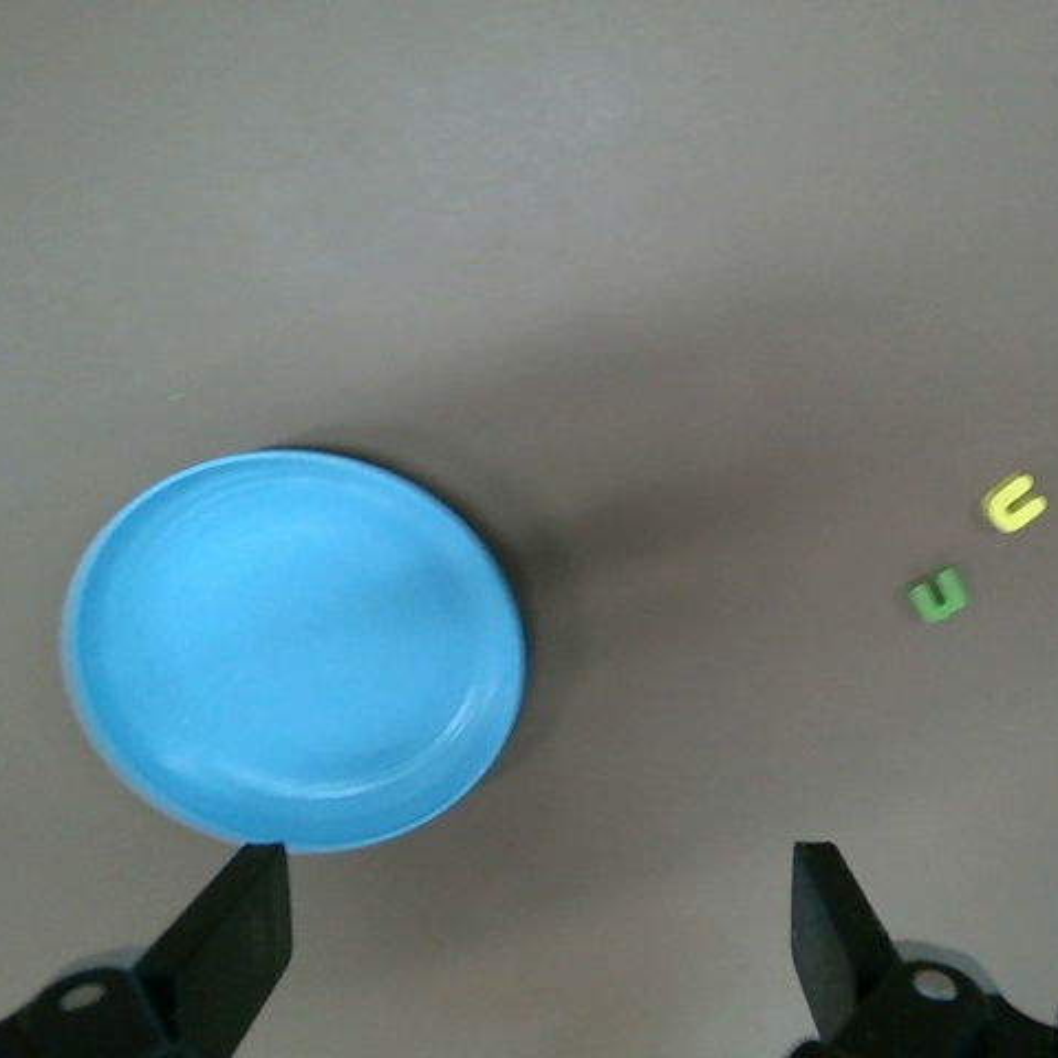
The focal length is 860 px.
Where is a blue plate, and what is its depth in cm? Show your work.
Position in the image: (294, 655)
Edges: (62, 650), (523, 650)
Apparent size = 523 - 62 = 461 px
True size ≈ 19.9 cm
Depth = focal length · true size / apparent size = 860 · 19.9 / 461 = 37.1 cm
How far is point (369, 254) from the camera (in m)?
0.355
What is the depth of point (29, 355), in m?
0.356
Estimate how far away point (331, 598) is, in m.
0.395
